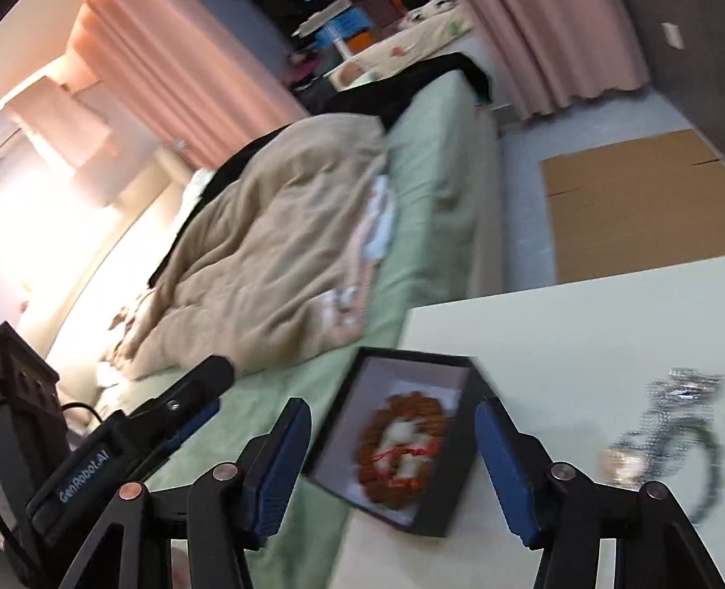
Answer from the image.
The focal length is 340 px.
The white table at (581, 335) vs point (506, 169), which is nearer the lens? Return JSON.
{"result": "white table at (581, 335)"}
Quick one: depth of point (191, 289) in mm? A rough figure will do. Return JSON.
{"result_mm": 766}
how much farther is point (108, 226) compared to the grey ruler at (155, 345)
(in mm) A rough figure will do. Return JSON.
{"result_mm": null}
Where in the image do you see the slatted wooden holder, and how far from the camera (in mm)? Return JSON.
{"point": null, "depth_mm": null}
